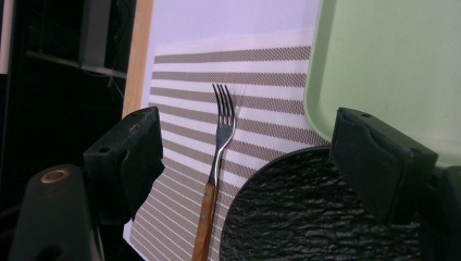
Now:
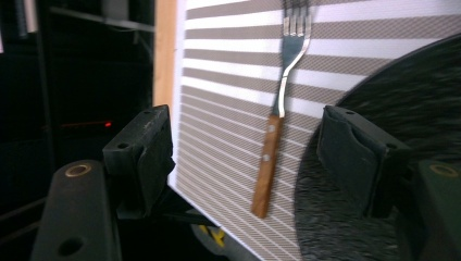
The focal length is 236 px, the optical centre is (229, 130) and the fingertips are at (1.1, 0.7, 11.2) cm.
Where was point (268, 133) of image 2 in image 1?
[204, 198]
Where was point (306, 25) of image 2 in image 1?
[232, 118]
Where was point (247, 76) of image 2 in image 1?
[193, 148]
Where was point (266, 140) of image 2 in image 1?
[204, 204]
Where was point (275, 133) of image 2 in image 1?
[210, 198]
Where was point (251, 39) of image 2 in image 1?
[196, 120]
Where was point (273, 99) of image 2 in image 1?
[210, 170]
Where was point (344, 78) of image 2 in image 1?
[256, 161]
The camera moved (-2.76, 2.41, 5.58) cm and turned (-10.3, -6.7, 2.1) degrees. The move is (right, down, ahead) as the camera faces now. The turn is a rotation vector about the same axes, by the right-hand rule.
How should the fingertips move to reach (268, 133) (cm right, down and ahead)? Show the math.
Same point in image 1: (204, 198)
Lens distortion: small
Corrected for the turn = (204, 198) rotated by (10.3, 6.7, -2.1) degrees = (234, 154)
Shift in x = 234 - 268 = -34 px
Pixels from centre = 234 - 229 = 5 px
Depth = (focal length * move right - pixels from centre * move ahead) / shift = (236 * (-2.76) - 5 * 5.58) / (-34) = (-651.36 - 27.9) / (-34) = -679.26 / (-34) = 20.0 cm
Right of the camera = (x - centre x) * depth / focal length = (268 - 229) * 20.0 / 236 = 3.3 cm
Down from the camera = (y - centre y) * depth / focal length = (133 - 130) * 20.0 / 236 = 0.3 cm
From the fingertips = (right, down, depth) - fingertips = (3.3, 0.3, 20.0) - (1.1, 0.7, 11.2) = (2.2, -0.4, 8.8) cm
Between the fingers? no
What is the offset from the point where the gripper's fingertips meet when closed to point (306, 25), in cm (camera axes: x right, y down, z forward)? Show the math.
Same point in image 1: (232, 118)
Lens distortion: small
Corrected for the turn = (232, 118) rotated by (10.3, 6.7, -2.1) degrees = (259, 74)
Shift in y = 74 - 25 = 49 px
Pixels from centre = 74 - 130 = -56 px
Depth = (focal length * move down - pixels from centre * move ahead) / shift = (236 * 2.41 - (-56) * 5.58) / 49 = (568.76 - (-312.48)) / 49 = 881.24 / 49 = 18.0 cm
Right of the camera = (x - centre x) * depth / focal length = (306 - 229) * 18.0 / 236 = 5.9 cm
Down from the camera = (y - centre y) * depth / focal length = (25 - 130) * 18.0 / 236 = -8.0 cm
From the fingertips = (right, down, depth) - fingertips = (5.9, -8.0, 18.0) - (1.1, 0.7, 11.2) = (4.8, -8.7, 6.8) cm
Between the fingers? no
